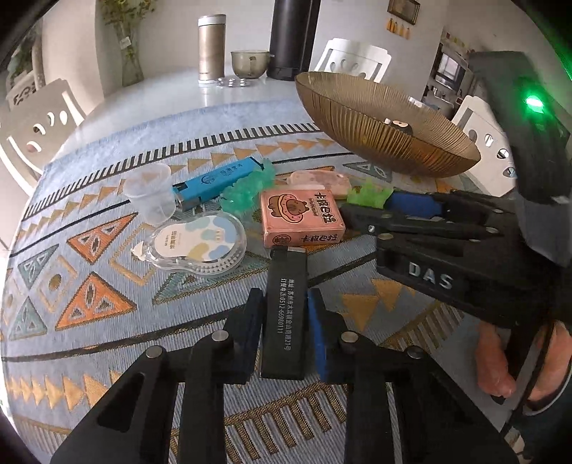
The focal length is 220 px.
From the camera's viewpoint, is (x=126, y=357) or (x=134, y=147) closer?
(x=126, y=357)

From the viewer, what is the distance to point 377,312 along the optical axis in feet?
0.422

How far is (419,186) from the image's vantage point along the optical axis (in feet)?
0.742

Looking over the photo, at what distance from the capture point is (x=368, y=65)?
548mm

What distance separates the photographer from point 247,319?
0.301 ft

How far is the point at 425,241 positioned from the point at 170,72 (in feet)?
3.075

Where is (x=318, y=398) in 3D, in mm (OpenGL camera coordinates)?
(19, -86, -95)

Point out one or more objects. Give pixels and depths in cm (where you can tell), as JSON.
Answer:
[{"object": "cartoon bear", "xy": [297, 217], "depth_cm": 14.5}, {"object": "ribbed amber glass bowl", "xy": [358, 118]}, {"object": "patterned blue woven mat", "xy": [107, 339], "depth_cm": 9.5}]

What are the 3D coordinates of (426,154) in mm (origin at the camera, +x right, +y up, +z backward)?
(124, 73, -151)

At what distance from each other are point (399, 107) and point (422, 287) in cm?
36.4

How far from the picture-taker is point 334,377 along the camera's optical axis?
0.063 meters

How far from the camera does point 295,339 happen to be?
0.344 feet

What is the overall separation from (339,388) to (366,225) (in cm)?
9.9

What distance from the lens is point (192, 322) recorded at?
114 millimetres

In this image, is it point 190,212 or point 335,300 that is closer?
point 335,300

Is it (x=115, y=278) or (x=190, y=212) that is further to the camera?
(x=190, y=212)

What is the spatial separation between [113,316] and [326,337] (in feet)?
0.431

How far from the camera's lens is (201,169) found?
0.650ft
